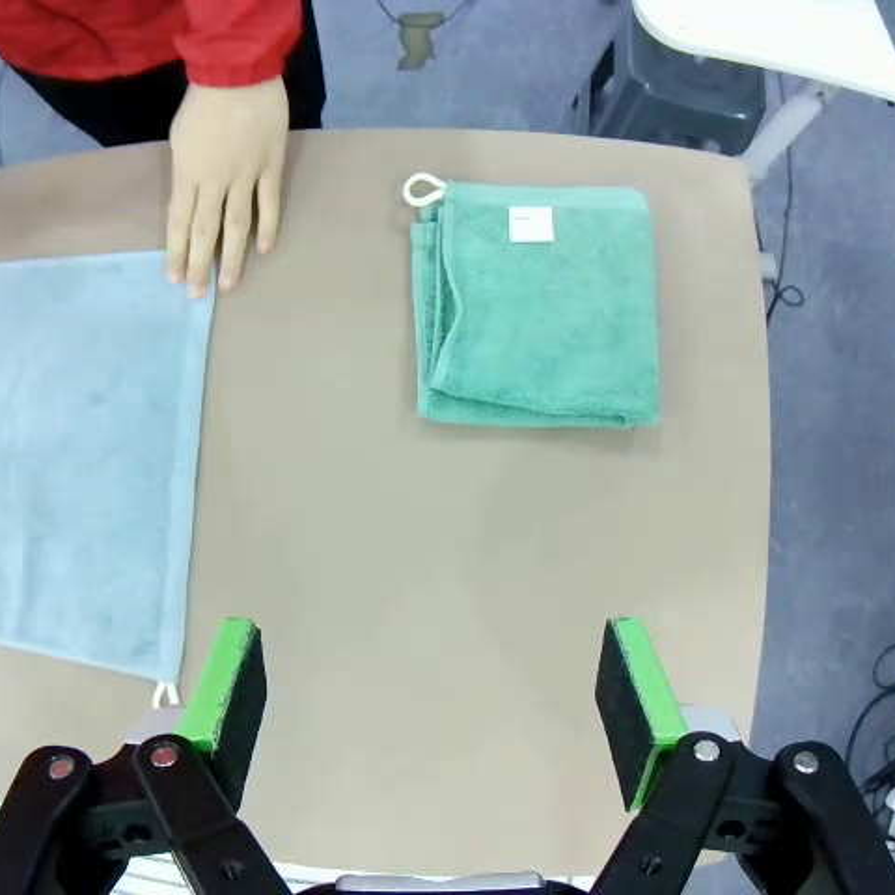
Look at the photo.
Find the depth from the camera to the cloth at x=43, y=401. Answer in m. 0.508 m
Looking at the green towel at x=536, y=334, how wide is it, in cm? 17.7 cm
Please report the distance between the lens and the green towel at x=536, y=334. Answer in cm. 46.7 cm
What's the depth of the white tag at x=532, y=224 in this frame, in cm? 47.8 cm
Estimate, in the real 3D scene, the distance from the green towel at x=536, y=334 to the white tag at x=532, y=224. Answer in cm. 8.8 cm
